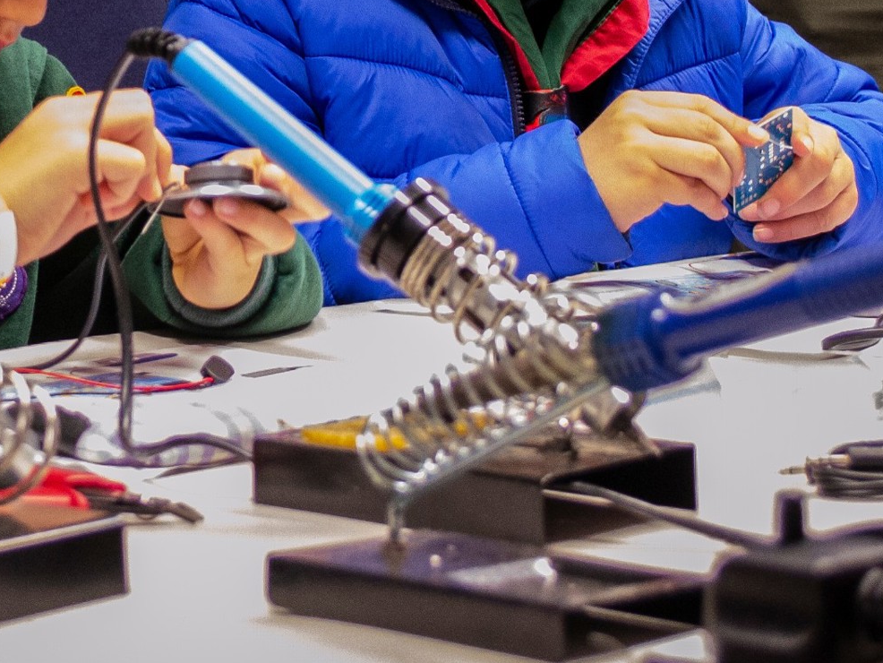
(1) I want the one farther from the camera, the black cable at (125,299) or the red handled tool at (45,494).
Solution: My answer is the black cable.
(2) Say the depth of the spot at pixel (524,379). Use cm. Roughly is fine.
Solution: Roughly 77 cm from the viewpoint.
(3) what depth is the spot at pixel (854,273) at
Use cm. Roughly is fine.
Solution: Somewhere near 66 cm.
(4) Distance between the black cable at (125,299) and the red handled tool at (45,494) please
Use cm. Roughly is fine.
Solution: Best guess: 19 cm.
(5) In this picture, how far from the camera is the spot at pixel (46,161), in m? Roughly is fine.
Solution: It's about 1.08 m away.
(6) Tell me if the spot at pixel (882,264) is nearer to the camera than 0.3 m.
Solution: nope
